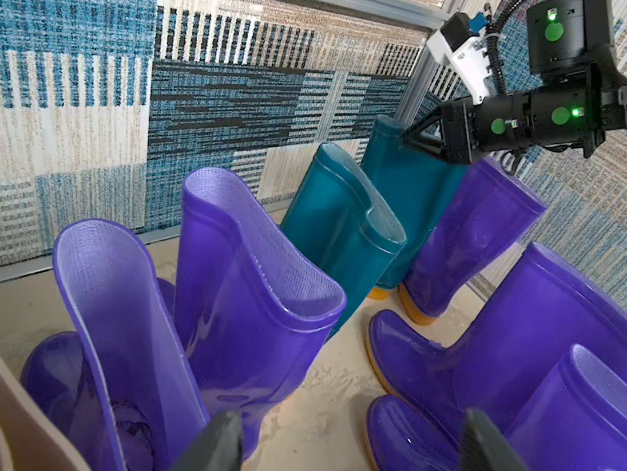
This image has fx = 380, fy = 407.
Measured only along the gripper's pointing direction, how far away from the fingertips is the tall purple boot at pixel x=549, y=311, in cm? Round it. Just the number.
27
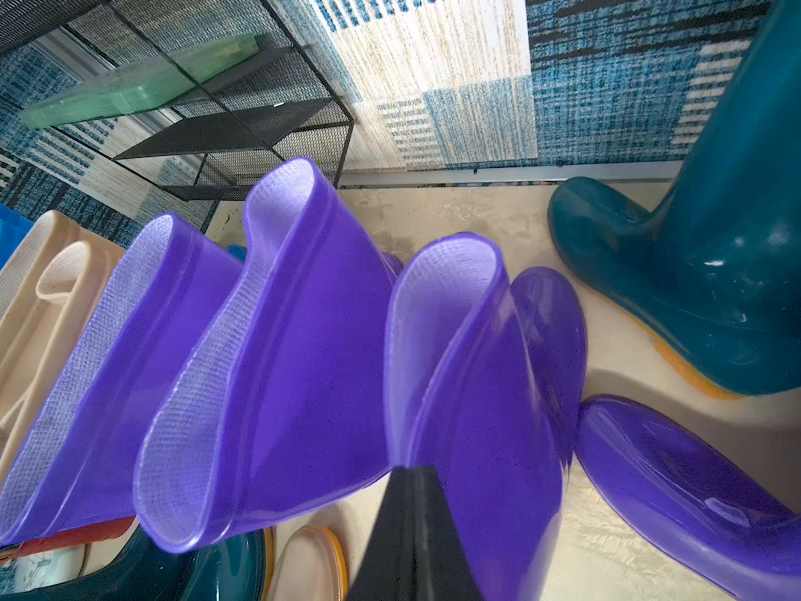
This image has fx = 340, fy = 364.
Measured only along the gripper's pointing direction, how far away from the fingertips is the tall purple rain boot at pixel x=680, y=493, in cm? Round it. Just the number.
8
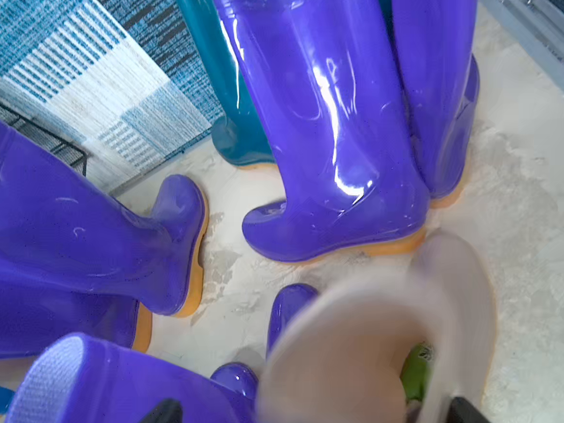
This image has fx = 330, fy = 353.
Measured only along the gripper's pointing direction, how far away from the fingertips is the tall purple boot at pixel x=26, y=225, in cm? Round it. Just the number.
21
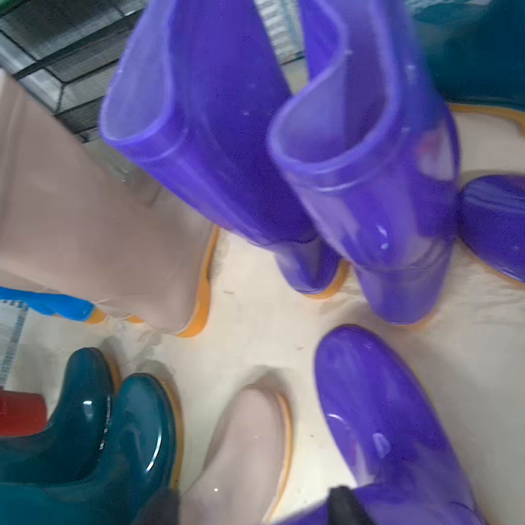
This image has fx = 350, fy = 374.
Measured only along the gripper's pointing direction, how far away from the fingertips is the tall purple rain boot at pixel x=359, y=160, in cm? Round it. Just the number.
5
